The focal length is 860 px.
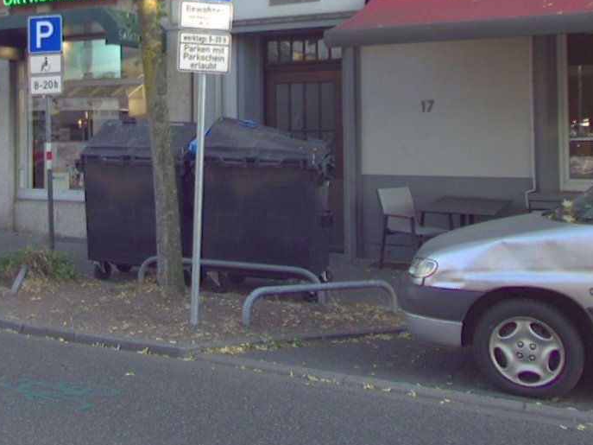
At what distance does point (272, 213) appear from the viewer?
8169 millimetres

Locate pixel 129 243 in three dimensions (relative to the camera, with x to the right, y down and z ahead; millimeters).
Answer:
(-1659, 231, 8654)

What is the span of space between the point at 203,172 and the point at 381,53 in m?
3.12

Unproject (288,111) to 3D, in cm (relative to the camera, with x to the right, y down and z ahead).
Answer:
(-10, -136, 1116)

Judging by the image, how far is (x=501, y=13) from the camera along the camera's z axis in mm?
8264

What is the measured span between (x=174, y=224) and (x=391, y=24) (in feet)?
9.28

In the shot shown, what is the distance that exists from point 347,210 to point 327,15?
7.32 feet

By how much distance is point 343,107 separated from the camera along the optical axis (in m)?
10.9

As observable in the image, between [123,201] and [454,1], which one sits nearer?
[123,201]

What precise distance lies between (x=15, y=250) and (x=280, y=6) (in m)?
4.55

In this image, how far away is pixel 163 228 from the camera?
8622 mm

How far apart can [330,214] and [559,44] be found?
334cm

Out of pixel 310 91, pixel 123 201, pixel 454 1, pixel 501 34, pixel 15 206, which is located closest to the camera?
pixel 501 34

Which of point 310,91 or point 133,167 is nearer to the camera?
point 133,167

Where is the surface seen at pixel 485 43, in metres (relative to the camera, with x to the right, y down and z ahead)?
(2.00, -1.91, 10.05)

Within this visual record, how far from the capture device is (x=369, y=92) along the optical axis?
1048cm

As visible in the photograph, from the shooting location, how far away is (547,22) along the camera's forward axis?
800 cm

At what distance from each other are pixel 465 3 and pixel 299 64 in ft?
8.27

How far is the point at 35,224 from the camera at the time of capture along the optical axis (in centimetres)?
1218

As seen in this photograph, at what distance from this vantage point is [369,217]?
10626mm

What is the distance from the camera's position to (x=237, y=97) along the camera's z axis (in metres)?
11.0

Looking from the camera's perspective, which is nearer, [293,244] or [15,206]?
[293,244]

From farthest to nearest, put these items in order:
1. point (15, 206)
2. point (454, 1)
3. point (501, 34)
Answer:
1. point (15, 206)
2. point (454, 1)
3. point (501, 34)
